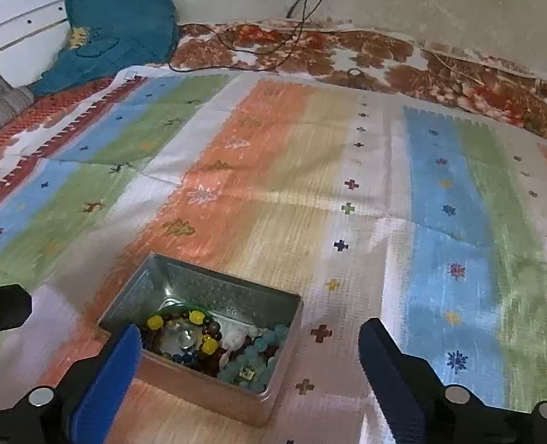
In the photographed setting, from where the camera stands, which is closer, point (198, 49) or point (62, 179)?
point (62, 179)

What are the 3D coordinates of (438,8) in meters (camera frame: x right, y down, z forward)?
(0.478, -0.614, 0.781)

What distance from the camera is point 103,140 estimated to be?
0.57 meters

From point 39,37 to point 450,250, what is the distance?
128.3cm

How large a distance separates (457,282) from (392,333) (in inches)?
4.34

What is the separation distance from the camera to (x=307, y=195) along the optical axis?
444mm

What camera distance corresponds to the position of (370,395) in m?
0.25

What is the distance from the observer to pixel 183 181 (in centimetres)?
47.3

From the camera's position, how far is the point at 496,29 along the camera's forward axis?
2.433 ft

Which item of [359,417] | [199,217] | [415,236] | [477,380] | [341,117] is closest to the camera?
[359,417]

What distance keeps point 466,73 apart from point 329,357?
2.760ft

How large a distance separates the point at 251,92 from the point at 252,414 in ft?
2.03

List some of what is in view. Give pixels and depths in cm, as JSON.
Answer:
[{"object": "tin", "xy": [285, 356], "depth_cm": 24.7}]

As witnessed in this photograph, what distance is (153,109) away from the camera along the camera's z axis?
649mm

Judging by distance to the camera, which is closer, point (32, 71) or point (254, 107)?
point (254, 107)

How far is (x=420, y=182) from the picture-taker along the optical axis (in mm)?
477

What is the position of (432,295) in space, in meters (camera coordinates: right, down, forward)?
(0.169, 0.076, 0.337)

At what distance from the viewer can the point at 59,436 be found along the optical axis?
5.6 cm
